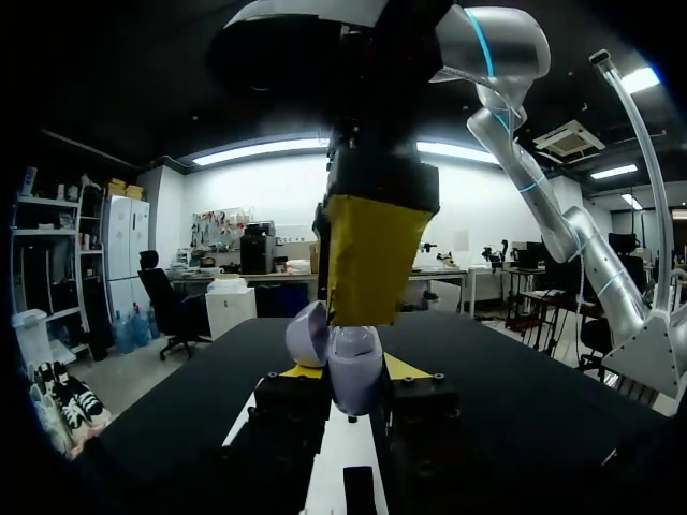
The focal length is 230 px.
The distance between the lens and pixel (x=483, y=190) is 3.22 metres.
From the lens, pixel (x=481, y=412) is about 0.21 metres away.
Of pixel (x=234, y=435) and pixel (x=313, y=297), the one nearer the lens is pixel (x=234, y=435).
